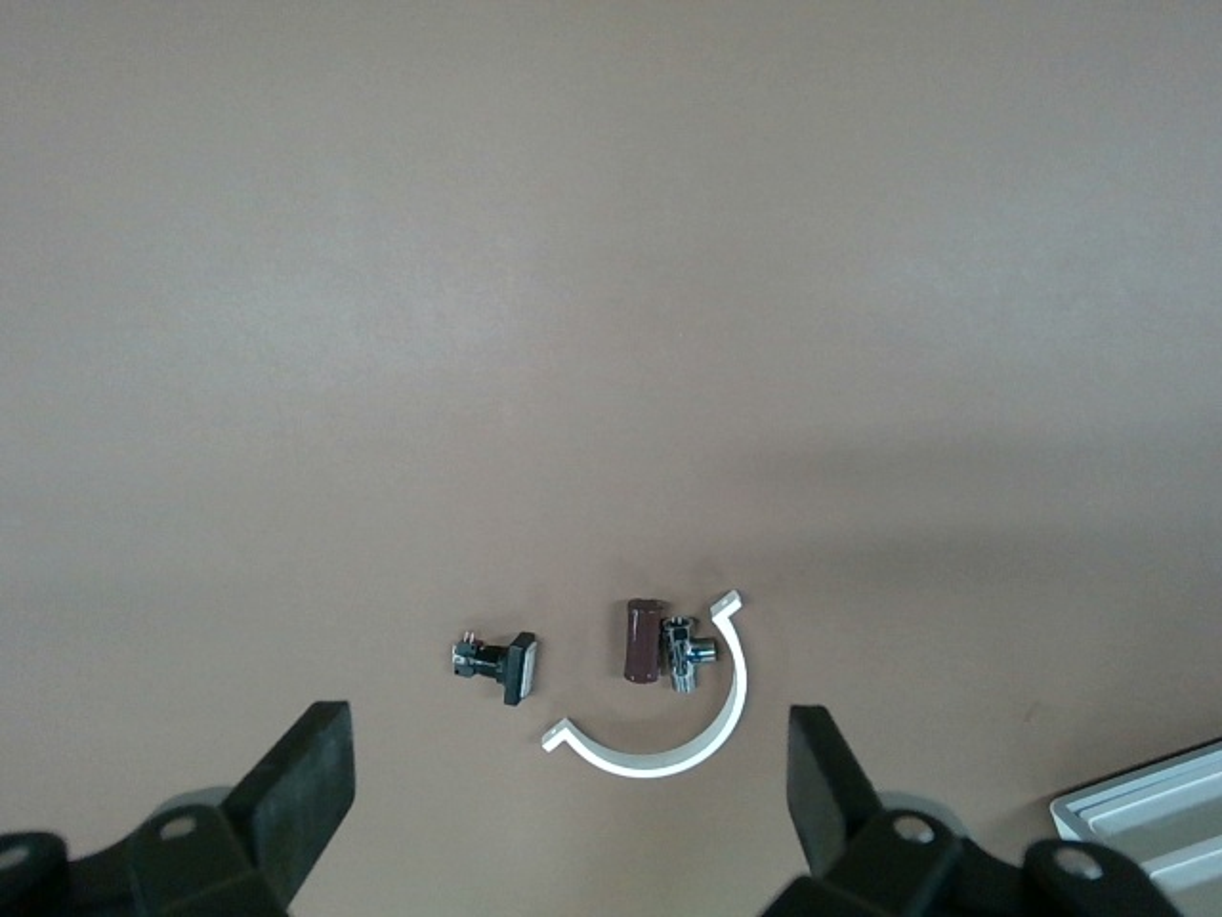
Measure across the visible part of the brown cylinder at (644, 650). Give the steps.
True size ~ 6.6 cm
Opposite edges: (643, 683), (646, 599)
Size in the image = sqrt((646 - 643)**2 + (683 - 599)**2) = 84 px
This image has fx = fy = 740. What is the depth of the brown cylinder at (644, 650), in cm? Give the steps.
Depth = focal length * true size / size in the image = 740 * 6.6 / 84 = 58.1 cm
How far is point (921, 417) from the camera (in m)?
0.579
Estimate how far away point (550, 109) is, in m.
0.550
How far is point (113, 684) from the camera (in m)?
0.609
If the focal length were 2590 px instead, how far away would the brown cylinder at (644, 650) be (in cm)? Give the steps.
Depth = focal length * true size / size in the image = 2590 * 6.6 / 84 = 203.5 cm
